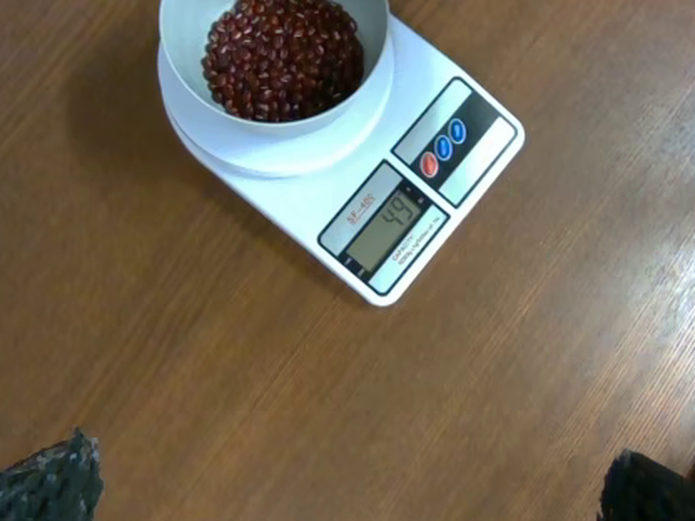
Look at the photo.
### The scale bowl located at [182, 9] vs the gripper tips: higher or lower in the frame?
higher

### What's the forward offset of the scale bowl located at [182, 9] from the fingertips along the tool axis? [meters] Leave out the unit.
0.258

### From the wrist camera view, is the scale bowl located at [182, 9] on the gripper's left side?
yes

